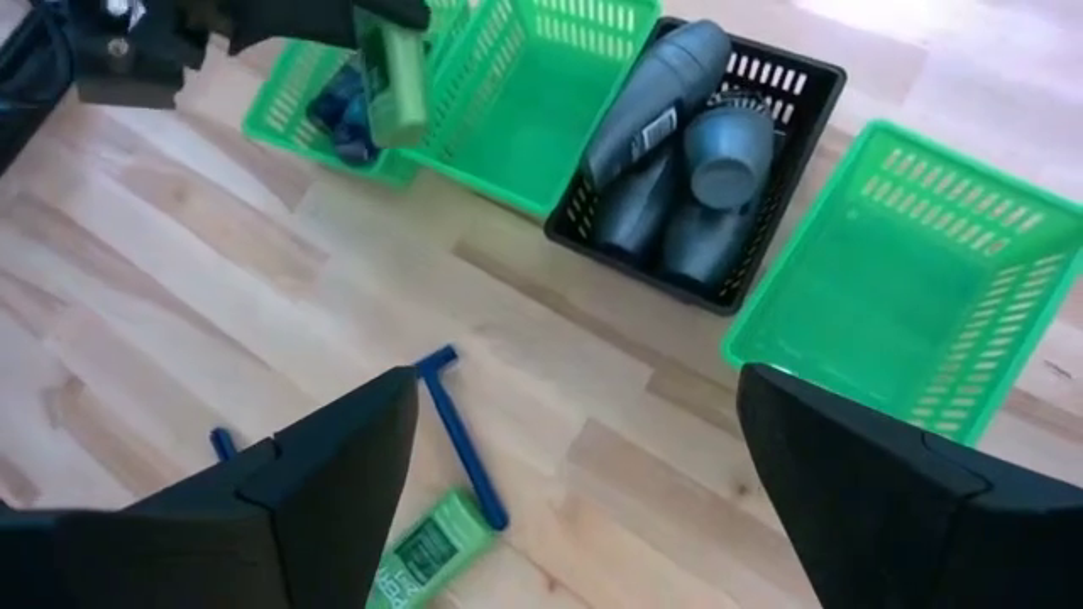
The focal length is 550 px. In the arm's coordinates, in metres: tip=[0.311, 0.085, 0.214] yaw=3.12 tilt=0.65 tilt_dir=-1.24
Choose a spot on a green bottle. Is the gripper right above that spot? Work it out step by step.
Green bottle: pixel (423, 550)
Going straight down, the gripper lands at: (655, 424)
Error right in the picture ≈ -0.128 m
Error up in the picture ≈ -0.071 m
Picture right, in the arm's axes = (cos(yaw), sin(yaw)) = (cos(3.12), sin(3.12)) = (-1.000, 0.022)
Picture up, in the arm's axes = (-sin(yaw), cos(yaw)) = (-0.022, -1.000)
Move = error right × picture right + error up × picture up = -0.128 × (-1.000, 0.022) + (-0.071) × (-0.022, -1.000) = (0.130, 0.068) m
Goal = tip + move = (0.311, 0.085) + (0.130, 0.068) = (0.441, 0.153) m
Distance to move = √(0.130² + 0.068²) = 0.147 m
Lined up (within 0.02 m)? 0.147 ≥ 0.02, so no
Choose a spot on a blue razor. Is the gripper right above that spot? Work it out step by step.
Blue razor: pixel (461, 435)
Going straight down, the gripper lands at: (655, 424)
Error right in the picture ≈ -0.115 m
Error up in the picture ≈ -0.007 m
Picture right, in the arm's axes = (cos(yaw), sin(yaw)) = (cos(3.12), sin(3.12)) = (-1.000, 0.022)
Picture up, in the arm's axes = (-sin(yaw), cos(yaw)) = (-0.022, -1.000)
Move = error right × picture right + error up × picture up = -0.115 × (-1.000, 0.022) + (-0.007) × (-0.022, -1.000) = (0.115, 0.004) m
Goal = tip + move = (0.311, 0.085) + (0.115, 0.004) = (0.426, 0.089) m
Distance to move = √(0.115² + 0.004²) = 0.115 m
Lined up (within 0.02 m)? 0.115 ≥ 0.02, so no
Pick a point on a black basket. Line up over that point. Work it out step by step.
Black basket: pixel (703, 161)
Going straight down, the gripper lands at: (655, 424)
Error right in the picture ≈ 0.032 m
Error up in the picture ≈ 0.120 m
Picture right, in the arm's axes = (cos(yaw), sin(yaw)) = (cos(3.12), sin(3.12)) = (-1.000, 0.022)
Picture up, in the arm's axes = (-sin(yaw), cos(yaw)) = (-0.022, -1.000)
Move = error right × picture right + error up × picture up = 0.032 × (-1.000, 0.022) + 0.120 × (-0.022, -1.000) = (-0.035, -0.119) m
Goal = tip + move = (0.311, 0.085) + (-0.035, -0.119) = (0.276, -0.034) m
Distance to move = √((-0.035)² + (-0.119)²) = 0.124 m
Lined up to begin with (within 0.02 m)? 0.124 ≥ 0.02, so no
